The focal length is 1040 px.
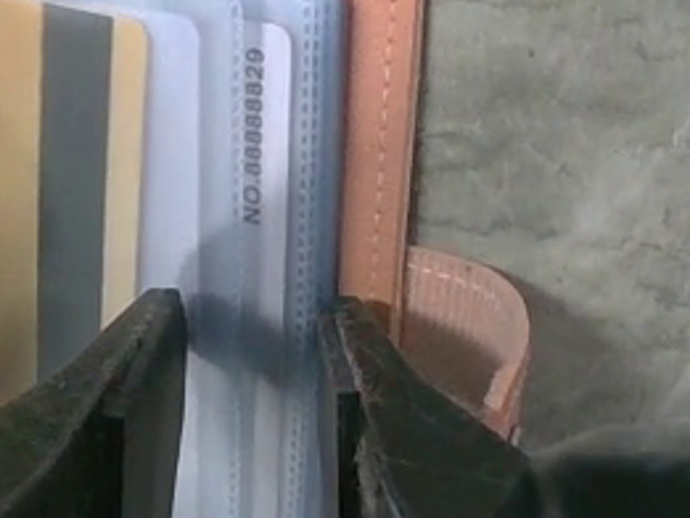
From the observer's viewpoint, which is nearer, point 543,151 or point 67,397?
point 67,397

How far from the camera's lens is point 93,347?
0.12 metres

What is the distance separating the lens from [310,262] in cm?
14.9

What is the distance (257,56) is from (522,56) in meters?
0.04

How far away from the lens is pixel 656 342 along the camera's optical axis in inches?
5.49

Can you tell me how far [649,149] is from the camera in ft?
0.43

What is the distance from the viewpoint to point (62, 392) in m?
0.10

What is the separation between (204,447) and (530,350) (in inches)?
2.14

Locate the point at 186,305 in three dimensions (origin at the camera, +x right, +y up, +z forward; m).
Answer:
(-0.024, -0.007, 0.157)

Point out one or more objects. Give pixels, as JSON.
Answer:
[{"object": "clear sleeves", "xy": [265, 133]}]

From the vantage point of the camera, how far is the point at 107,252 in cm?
15.7

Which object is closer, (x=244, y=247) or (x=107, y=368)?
(x=107, y=368)

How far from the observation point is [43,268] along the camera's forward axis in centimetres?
16.4

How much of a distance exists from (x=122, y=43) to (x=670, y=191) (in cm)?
7.6

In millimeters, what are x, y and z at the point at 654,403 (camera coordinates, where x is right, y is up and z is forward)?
(41, -19, 142)

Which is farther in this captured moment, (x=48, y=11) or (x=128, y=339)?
(x=48, y=11)

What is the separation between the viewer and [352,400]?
0.10 m
